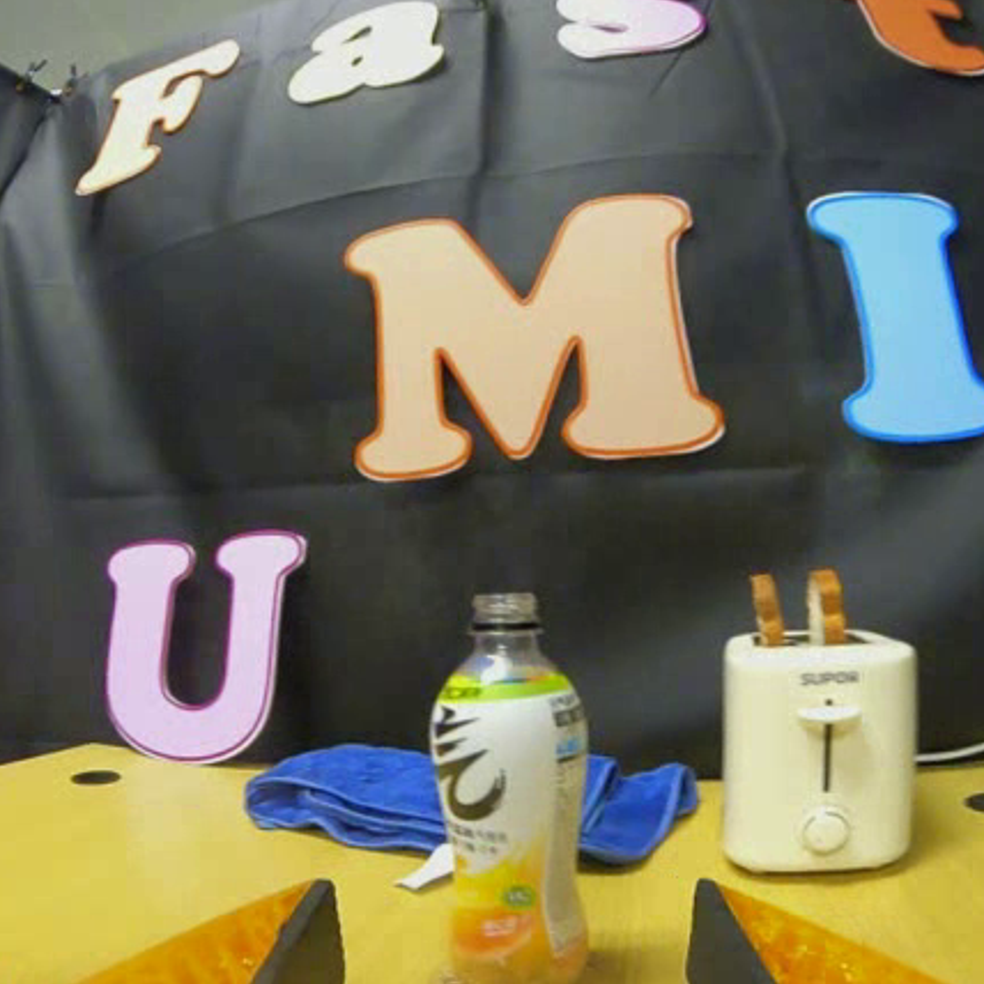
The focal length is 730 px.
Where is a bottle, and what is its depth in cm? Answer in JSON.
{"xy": [504, 729], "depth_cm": 27.3}
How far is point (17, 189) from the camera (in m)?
0.789
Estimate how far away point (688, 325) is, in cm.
66.1
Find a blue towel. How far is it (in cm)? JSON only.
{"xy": [352, 792], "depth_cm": 57.1}
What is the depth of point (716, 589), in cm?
66.1
